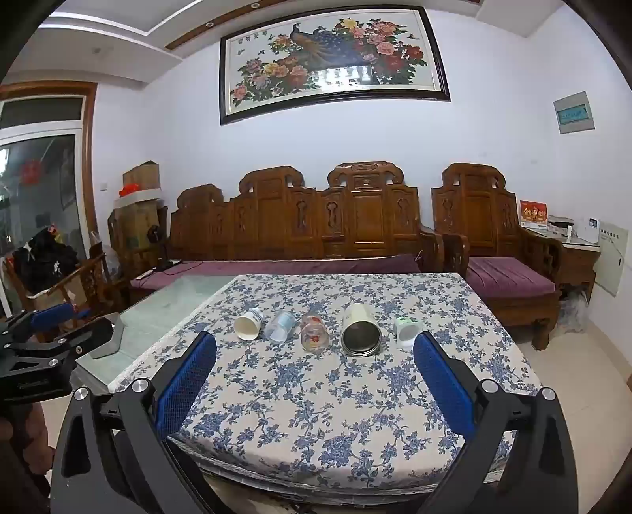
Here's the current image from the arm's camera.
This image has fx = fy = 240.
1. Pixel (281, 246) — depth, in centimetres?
174.9
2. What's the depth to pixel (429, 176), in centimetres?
146.7
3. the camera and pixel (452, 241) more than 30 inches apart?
Yep.
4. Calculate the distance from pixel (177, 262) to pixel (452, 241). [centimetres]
200.4
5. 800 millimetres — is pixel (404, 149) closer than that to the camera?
Nope.
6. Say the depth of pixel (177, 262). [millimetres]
1839
